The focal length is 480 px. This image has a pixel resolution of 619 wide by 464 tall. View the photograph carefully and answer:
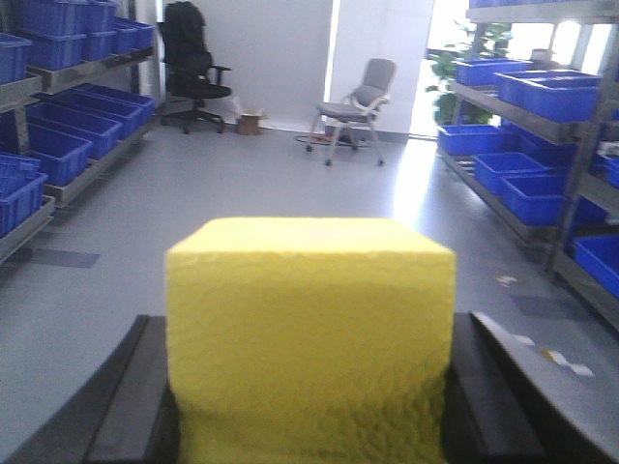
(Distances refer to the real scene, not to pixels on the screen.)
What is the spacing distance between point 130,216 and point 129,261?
54.3 centimetres

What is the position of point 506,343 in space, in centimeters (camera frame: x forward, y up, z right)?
(9.4, -2.5, 3.8)

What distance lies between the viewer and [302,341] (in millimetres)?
83

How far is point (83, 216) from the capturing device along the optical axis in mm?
2604

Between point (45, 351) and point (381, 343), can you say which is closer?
point (381, 343)

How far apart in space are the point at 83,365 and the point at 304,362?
172.3 centimetres

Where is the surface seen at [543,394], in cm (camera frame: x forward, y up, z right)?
(7.7, -2.9, 3.7)

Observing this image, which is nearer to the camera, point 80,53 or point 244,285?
point 244,285

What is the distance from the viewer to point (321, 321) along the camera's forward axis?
0.08 meters

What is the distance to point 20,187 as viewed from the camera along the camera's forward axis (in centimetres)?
190.9

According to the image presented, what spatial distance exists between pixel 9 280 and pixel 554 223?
8.552 ft

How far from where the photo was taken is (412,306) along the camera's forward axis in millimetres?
84

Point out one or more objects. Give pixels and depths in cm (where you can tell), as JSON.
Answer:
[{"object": "yellow foam block", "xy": [309, 309], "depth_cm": 8.2}, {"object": "grey chair", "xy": [361, 96]}]

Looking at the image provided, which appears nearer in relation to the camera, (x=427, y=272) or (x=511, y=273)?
(x=427, y=272)

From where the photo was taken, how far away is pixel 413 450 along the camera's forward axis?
88 mm

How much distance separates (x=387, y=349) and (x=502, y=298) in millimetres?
2376

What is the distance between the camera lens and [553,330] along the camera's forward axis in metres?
2.05

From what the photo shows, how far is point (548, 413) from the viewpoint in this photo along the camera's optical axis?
2.94 inches
